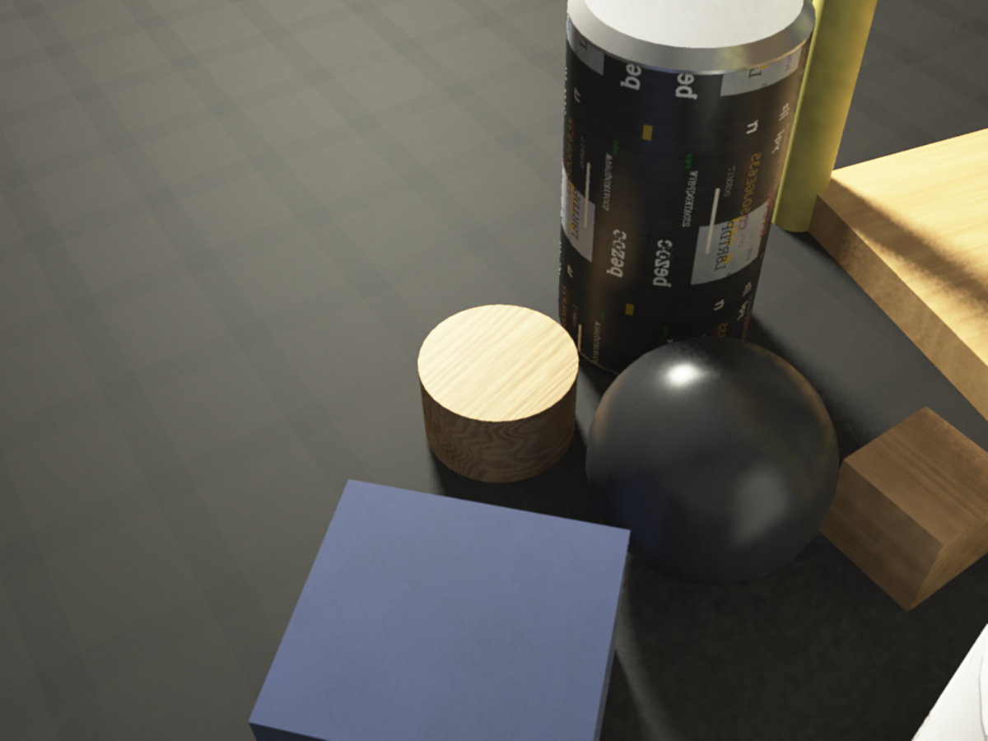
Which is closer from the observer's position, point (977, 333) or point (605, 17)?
point (605, 17)

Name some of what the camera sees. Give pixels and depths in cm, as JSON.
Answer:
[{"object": "cylinder", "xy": [499, 392], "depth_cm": 30.3}, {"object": "ball", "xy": [713, 460], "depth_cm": 24.6}]

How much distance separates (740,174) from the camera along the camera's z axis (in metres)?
0.282

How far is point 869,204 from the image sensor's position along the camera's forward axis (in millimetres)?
378

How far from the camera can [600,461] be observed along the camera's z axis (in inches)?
10.49

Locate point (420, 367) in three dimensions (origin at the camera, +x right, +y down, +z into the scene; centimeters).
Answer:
(-2.2, -0.1, 31.1)

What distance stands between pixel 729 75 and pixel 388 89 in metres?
0.246

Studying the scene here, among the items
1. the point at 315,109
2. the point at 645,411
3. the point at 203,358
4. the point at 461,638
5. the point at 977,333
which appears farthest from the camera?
the point at 315,109

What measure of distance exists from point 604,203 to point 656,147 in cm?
2.7

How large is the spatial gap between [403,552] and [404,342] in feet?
0.443

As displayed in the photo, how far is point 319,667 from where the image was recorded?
0.709 ft

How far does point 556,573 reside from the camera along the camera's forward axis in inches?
9.07

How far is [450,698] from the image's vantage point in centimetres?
21.1

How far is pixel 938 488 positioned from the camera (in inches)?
10.67

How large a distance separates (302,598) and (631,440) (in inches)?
3.48

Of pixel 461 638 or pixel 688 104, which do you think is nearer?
pixel 461 638

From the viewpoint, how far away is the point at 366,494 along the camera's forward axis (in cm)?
24.6

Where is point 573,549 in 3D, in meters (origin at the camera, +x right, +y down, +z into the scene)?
(0.018, 0.041, 0.235)
